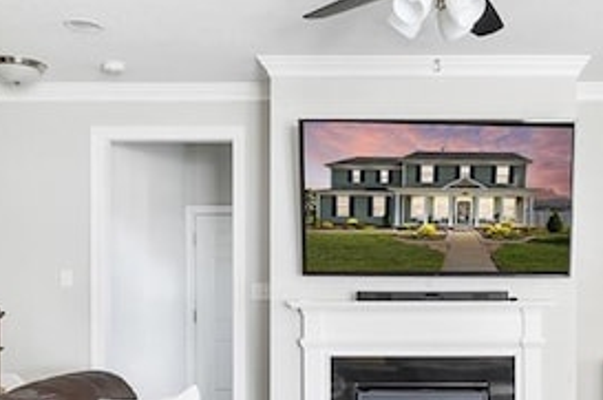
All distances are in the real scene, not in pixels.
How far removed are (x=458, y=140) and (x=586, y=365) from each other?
1.80m

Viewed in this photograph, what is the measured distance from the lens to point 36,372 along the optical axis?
546cm

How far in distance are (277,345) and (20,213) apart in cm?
212

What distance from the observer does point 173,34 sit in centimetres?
433

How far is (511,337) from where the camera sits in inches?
172

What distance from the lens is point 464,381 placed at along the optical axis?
4.38 metres

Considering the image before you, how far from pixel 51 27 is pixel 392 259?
222cm

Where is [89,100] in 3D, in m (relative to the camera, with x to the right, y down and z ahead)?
(-1.40, -0.65, 5.53)

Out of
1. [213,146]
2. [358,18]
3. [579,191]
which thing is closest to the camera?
[358,18]

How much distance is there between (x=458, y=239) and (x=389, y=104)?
0.92m

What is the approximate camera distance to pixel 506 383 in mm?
4350

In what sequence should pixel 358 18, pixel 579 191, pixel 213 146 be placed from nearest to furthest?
1. pixel 358 18
2. pixel 579 191
3. pixel 213 146

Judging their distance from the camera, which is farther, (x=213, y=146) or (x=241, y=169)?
(x=213, y=146)

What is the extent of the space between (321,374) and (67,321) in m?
1.96

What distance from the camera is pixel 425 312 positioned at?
446 cm

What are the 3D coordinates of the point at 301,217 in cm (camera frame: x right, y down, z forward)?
(1, 12, 472)

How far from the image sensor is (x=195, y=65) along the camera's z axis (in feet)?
16.2

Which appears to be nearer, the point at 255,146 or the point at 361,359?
the point at 361,359

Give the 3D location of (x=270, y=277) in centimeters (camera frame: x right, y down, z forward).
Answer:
(-18, 50, 492)

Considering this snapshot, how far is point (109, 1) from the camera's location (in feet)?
12.7

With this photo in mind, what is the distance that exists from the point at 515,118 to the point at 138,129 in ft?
8.37

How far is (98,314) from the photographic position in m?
5.41
